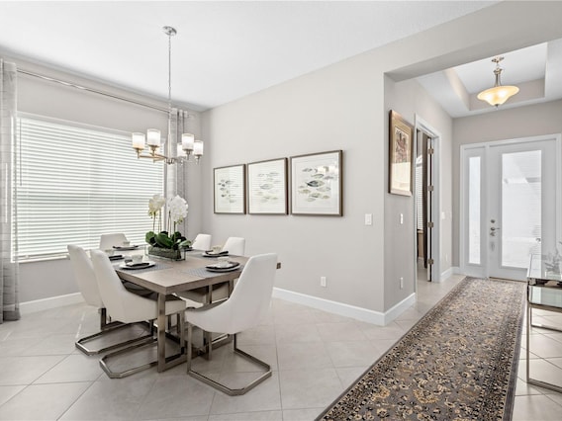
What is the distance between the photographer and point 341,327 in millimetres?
3067

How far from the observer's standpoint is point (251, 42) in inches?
121

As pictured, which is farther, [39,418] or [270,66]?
[270,66]

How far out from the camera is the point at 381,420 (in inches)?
67.3

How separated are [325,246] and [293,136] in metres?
1.42

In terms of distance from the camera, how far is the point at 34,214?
3.66m

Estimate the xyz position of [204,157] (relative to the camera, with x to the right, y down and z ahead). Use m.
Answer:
(-1.28, -0.89, 5.24)

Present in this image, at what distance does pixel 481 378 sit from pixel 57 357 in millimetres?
3188

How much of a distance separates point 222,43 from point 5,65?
2283 millimetres

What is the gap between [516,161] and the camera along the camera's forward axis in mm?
4707

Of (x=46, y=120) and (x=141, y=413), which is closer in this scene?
(x=141, y=413)

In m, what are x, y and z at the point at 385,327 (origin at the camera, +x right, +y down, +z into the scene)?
(1.05, 1.17, 3.05)

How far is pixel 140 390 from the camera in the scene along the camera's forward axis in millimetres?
2043

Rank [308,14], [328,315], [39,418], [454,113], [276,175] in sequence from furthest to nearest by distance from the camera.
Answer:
[454,113]
[276,175]
[328,315]
[308,14]
[39,418]

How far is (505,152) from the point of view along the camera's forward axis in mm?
4813

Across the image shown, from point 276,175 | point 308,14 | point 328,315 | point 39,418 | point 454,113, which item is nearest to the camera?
point 39,418

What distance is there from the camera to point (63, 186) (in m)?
3.87

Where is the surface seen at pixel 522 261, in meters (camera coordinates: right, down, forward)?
(3.80, 0.80, 4.70)

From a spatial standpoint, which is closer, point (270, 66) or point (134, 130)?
point (270, 66)

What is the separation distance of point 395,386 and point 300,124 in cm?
290

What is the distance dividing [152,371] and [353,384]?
1.44m

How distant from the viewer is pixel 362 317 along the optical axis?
3.24m

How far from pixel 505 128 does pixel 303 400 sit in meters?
5.15
